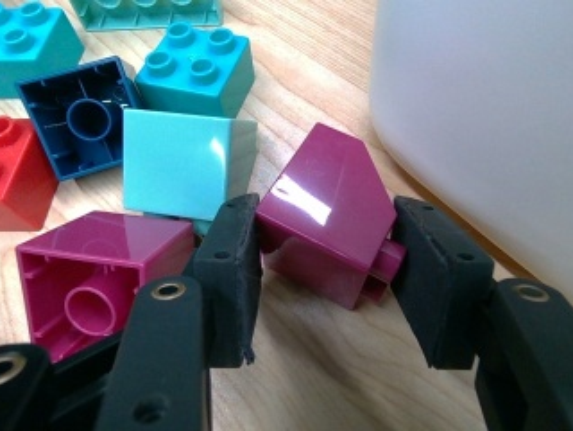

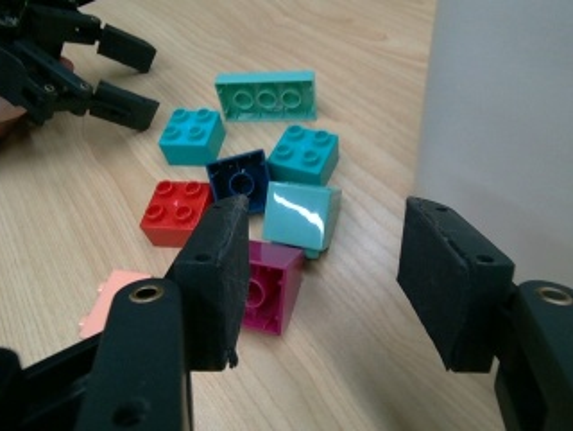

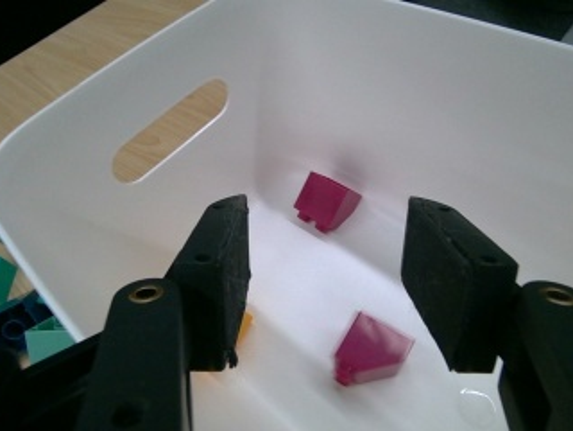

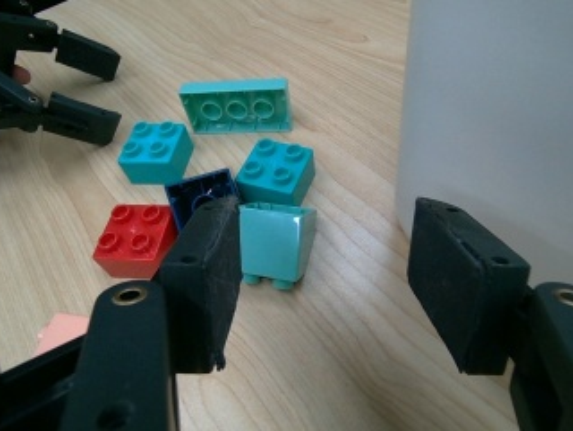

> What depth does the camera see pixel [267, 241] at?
Looking through the camera, pixel [267, 241] is about 16.6 centimeters away.
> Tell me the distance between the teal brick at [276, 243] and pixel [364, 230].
The segment joining the teal brick at [276, 243] and pixel [364, 230] has a length of 5.0 centimeters.
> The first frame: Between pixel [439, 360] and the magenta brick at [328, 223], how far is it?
A straight line from the magenta brick at [328, 223] to pixel [439, 360] would be 3.4 centimeters long.
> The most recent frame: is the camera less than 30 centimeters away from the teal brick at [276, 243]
Yes
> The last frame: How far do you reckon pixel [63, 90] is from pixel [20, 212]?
Pixel [63, 90] and pixel [20, 212] are 12.2 centimeters apart.
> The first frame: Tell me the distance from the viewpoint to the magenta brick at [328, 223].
Relative to the camera, the magenta brick at [328, 223] sits at a depth of 8.3 centimeters.
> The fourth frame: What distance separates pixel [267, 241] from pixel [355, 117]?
The estimated distance from pixel [355, 117] to pixel [267, 241] is 11.6 centimeters.
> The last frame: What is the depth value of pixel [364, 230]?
The distance between the camera and pixel [364, 230] comes out to 19.1 centimeters.
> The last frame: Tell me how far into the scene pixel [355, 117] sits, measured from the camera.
The estimated depth of pixel [355, 117] from the camera is 24.2 centimeters.
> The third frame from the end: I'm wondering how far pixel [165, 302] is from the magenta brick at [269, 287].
Measured point to point, the magenta brick at [269, 287] and pixel [165, 302] are 10.7 centimeters apart.
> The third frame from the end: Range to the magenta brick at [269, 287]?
Measured from the camera, the magenta brick at [269, 287] is 17.2 centimeters away.
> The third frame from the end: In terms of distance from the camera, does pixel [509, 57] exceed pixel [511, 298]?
Yes
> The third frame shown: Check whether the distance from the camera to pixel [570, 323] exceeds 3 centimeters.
Yes
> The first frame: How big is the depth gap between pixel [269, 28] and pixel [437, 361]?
Pixel [269, 28] is more remote from the camera than pixel [437, 361] by 9.9 centimeters.
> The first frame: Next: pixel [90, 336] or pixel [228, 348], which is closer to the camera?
Of pixel [90, 336] and pixel [228, 348], nearest the camera position is pixel [228, 348].
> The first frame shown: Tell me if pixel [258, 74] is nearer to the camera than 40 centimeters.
Yes
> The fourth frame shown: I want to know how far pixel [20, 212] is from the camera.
From the lens, pixel [20, 212] is about 23.2 centimeters away.
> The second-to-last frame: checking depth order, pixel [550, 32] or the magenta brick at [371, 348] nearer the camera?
Pixel [550, 32] and the magenta brick at [371, 348] differ in depth, and the closer of them is the magenta brick at [371, 348].
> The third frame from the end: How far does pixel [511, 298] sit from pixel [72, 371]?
A straight line from pixel [72, 371] to pixel [511, 298] would be 7.9 centimeters long.
